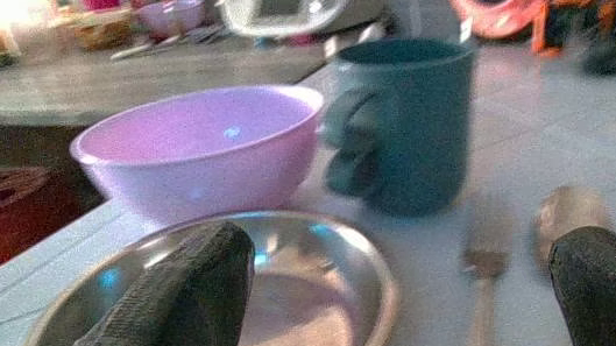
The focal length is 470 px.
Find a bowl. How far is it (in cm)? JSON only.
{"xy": [164, 22], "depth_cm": 95.9}
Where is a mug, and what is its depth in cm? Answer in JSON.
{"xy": [397, 121], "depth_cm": 22.6}
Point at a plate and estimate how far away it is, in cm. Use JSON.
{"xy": [319, 317], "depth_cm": 19.8}
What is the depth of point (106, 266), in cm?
20.5
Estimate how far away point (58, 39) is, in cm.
92.9
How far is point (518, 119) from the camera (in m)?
0.40
